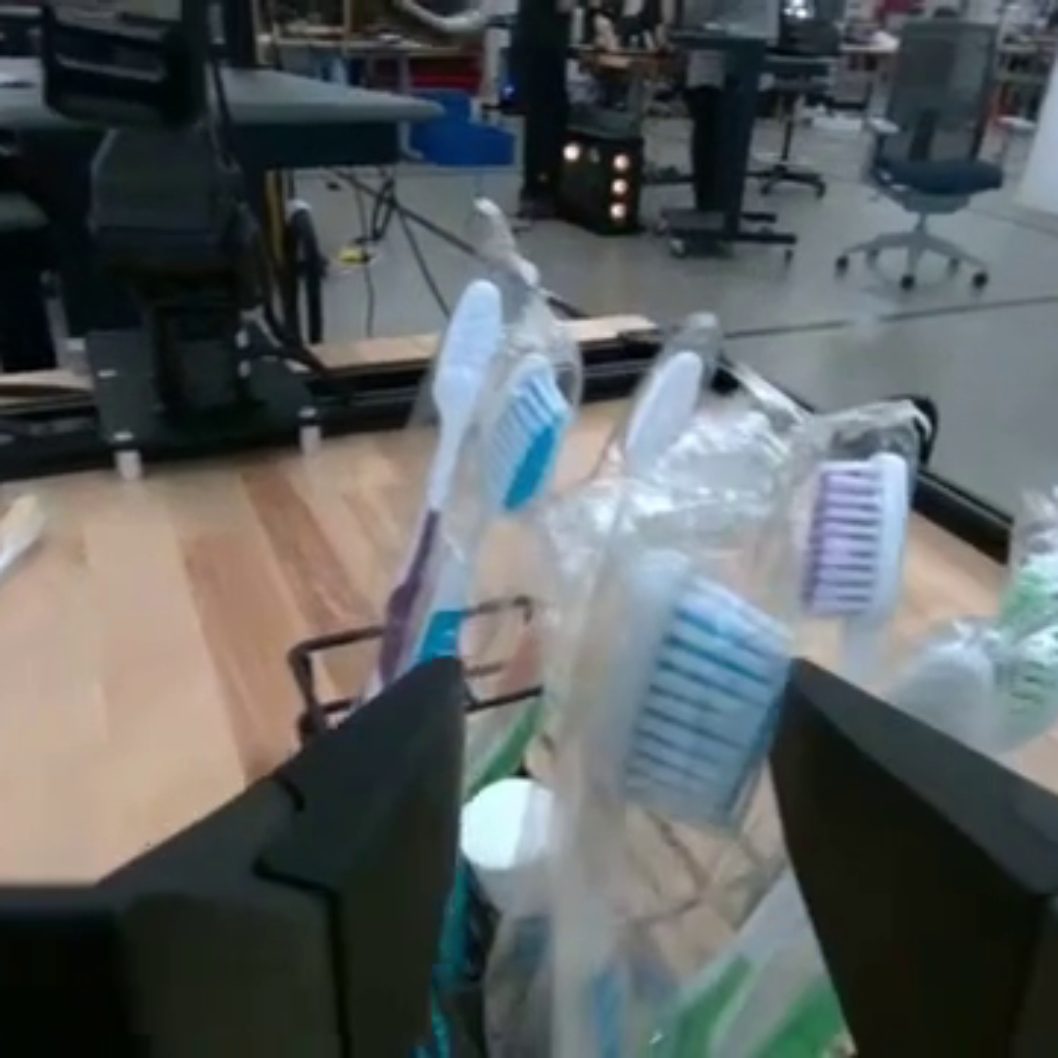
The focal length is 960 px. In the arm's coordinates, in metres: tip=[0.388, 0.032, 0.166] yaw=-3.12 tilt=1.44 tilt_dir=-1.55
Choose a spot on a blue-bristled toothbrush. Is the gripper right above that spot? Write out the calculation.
Blue-bristled toothbrush: pixel (706, 650)
Going straight down, the gripper lands at: (617, 692)
Gap right in the image ≈ 0.008 m
Gap up in the image ≈ -0.004 m
Image right, in the arm's axes = (cos(yaw), sin(yaw)) = (cos(-3.12), sin(-3.12)) = (-1.000, -0.022)
Image up, in the arm's axes = (-sin(yaw), cos(yaw)) = (0.022, -1.000)
Move = gap right · image right + gap up · image up = 0.008 · (-1.000, -0.022) + (-0.004) · (0.022, -1.000) = (-0.008, 0.004) m
Goal = tip + move = (0.388, 0.032) + (-0.008, 0.004) = (0.380, 0.036) m
Distance to move = √((-0.008)² + 0.004²) = 0.009 m
Lined up (within 0.02 m)? 0.009 < 0.02, so yes
